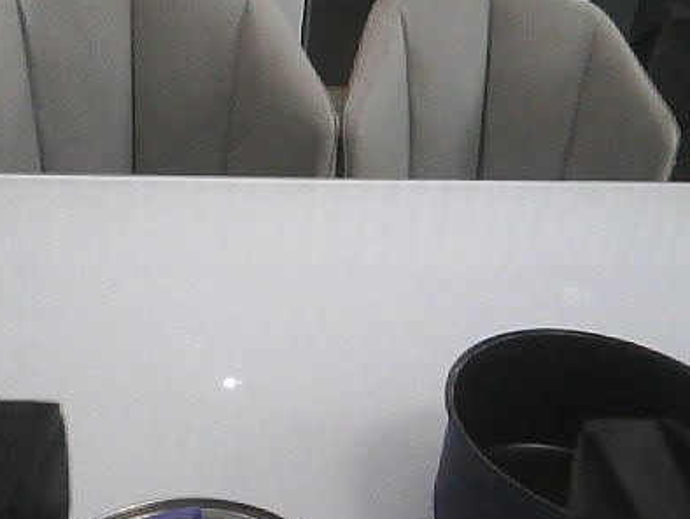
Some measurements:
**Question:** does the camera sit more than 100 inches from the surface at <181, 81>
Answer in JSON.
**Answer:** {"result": false}

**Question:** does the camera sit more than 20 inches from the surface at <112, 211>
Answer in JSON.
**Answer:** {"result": true}

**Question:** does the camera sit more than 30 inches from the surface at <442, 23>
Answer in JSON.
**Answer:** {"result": true}

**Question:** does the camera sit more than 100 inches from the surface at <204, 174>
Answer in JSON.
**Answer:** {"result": false}

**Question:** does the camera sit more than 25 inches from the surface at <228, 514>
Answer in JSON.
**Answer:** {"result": false}

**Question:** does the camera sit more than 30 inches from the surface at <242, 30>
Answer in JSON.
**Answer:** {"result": true}

